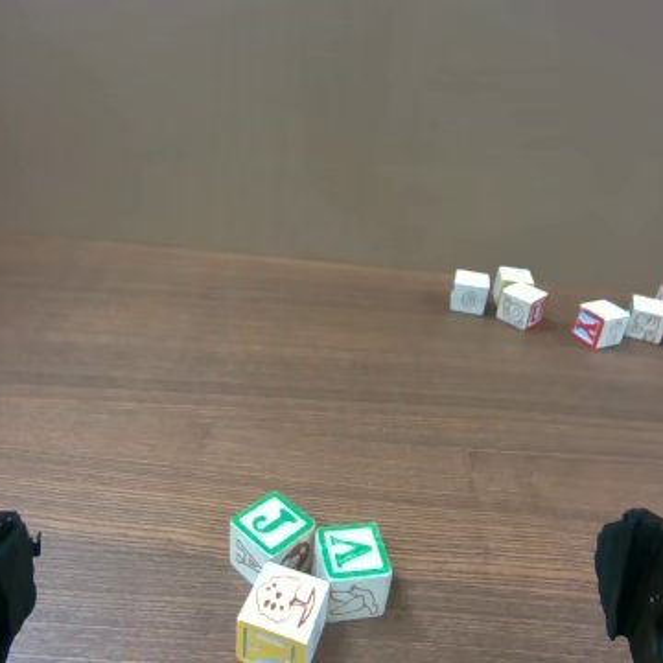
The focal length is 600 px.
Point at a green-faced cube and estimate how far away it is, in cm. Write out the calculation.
Pixel: (273, 527)
Edges: (231, 537), (312, 537)
Size in pixels = 312 - 231 = 81 px
True size ≈ 3.8 cm
Distance from the camera = focal length × true size / size in pixels = 600 × 3.8 / 81 = 28.1 cm
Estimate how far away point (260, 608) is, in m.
0.240
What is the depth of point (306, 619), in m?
0.237
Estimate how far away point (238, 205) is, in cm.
60.9
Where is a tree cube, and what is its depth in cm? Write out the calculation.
Pixel: (601, 325)
Edges: (579, 316), (624, 333)
Size in pixels = √((624 - 579)² + (333 - 316)²) = 48 px
True size ≈ 4.1 cm
Distance from the camera = focal length × true size / size in pixels = 600 × 4.1 / 48 = 51.2 cm
